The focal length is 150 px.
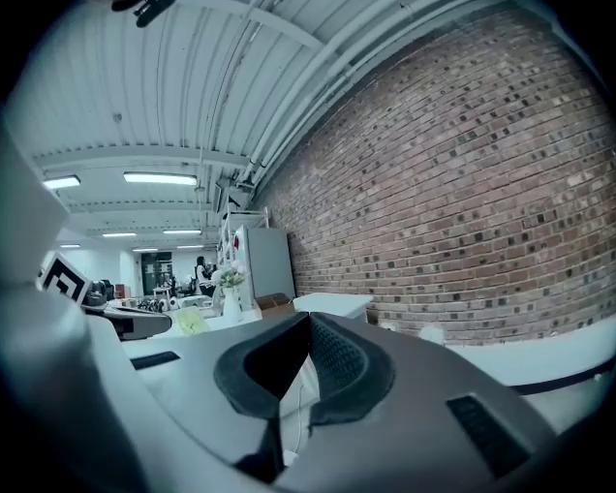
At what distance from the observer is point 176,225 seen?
11.605 ft

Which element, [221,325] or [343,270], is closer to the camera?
[221,325]

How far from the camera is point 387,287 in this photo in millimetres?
916

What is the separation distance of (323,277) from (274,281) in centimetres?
55.8

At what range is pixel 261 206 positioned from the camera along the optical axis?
263.1 centimetres

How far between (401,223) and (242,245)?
57.91 inches

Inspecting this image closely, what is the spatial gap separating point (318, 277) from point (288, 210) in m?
0.956

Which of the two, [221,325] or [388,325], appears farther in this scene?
[388,325]

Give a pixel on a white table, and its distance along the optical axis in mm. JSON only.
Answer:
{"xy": [332, 303], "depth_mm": 883}

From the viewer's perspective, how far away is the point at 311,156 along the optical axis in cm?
145.1

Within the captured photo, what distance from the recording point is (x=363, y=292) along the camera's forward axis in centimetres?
107.2

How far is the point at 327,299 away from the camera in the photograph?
0.990 metres

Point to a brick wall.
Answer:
(463, 210)

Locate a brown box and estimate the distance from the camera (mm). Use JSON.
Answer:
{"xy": [276, 301], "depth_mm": 814}

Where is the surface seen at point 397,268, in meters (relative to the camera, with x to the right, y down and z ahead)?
(0.579, 0.147, 0.859)

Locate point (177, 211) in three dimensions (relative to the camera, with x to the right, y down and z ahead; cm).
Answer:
(-332.7, -86.9, 298.7)

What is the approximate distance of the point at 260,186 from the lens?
2.724 m

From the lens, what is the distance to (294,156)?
1.705 m

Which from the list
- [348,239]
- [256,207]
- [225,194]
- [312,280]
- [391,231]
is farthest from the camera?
[256,207]

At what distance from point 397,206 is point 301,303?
0.918 m
